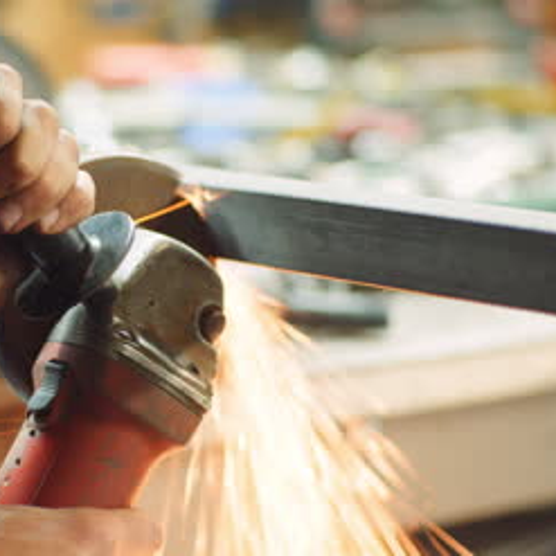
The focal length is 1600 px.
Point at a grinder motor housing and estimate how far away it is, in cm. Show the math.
Pixel: (115, 372)
Edge pixels: (50, 505), (178, 241)
Apparent span = sqrt((178 - 50)^2 + (505 - 241)^2) = 293 px
True span ≈ 10.9 cm
Distance = focal length * true span / apparent span = 1600 * 10.9 / 293 = 59.5 cm
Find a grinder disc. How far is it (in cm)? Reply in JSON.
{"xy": [111, 196], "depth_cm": 64.9}
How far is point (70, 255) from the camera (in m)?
0.594
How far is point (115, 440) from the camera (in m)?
0.599
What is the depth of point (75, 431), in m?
0.597
